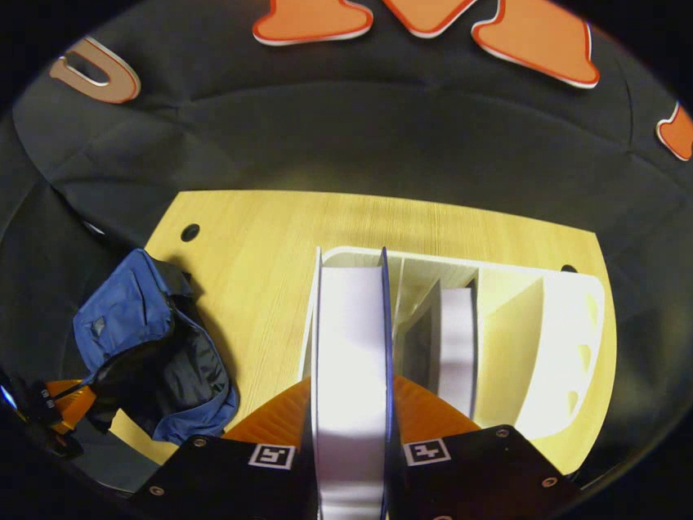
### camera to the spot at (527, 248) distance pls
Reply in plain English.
Roughly 46.0 cm from the viewpoint.

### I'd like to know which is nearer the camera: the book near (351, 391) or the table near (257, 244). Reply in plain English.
The book is closer.

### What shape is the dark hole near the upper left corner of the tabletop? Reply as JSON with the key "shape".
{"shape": "round"}

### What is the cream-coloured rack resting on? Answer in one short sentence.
The cream-coloured rack is resting on a light wooden table.

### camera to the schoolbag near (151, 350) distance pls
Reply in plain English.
It's about 31.4 cm away.

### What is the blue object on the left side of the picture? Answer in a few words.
A blue bag

